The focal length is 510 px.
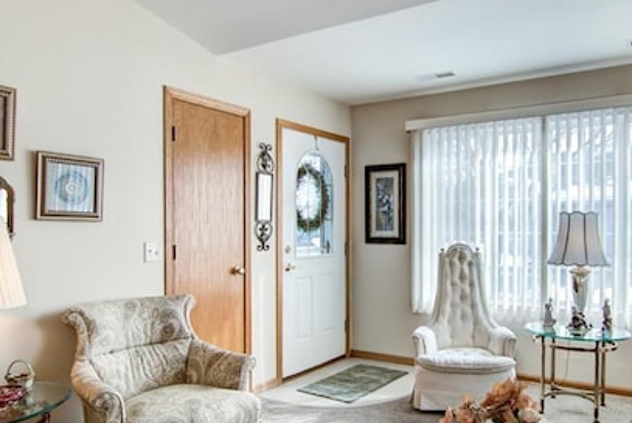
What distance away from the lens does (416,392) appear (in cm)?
343

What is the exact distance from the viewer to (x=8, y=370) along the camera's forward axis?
265cm

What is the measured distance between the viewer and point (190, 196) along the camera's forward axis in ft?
12.0

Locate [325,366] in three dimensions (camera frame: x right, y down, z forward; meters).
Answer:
(0.10, 1.46, 4.77)

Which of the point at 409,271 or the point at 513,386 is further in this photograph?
the point at 409,271

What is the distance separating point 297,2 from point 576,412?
3221 mm

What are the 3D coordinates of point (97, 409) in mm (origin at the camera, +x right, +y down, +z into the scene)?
(-946, 873, 2338)

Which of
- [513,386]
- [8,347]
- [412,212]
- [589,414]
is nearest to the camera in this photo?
[513,386]

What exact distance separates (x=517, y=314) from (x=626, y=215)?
1.16m

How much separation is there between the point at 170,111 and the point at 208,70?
1.60ft

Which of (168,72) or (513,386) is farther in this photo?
(168,72)

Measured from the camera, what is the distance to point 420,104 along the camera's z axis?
4.74 m

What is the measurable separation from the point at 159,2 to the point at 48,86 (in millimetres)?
851

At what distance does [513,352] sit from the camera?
3436 mm

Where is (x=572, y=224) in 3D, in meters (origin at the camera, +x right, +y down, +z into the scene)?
(1.76, 0.09, 3.30)

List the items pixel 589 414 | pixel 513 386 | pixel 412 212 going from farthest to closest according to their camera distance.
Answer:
pixel 412 212
pixel 589 414
pixel 513 386

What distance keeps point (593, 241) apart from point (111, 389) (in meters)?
2.96

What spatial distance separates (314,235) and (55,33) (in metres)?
2.52

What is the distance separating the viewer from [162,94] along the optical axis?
3490 millimetres

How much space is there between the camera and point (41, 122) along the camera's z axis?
2904 mm

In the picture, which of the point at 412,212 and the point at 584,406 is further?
the point at 412,212

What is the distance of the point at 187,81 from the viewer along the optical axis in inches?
144

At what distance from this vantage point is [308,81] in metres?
4.43
